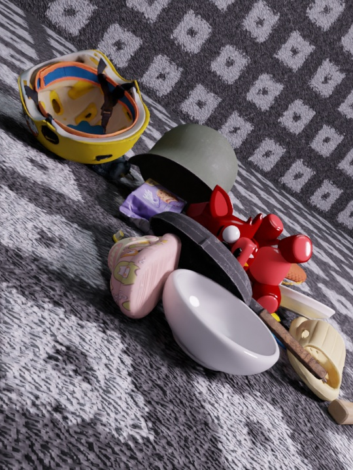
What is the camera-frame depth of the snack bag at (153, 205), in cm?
111.3
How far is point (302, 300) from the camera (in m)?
1.148
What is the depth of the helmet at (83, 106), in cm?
110.6
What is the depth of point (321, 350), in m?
0.979
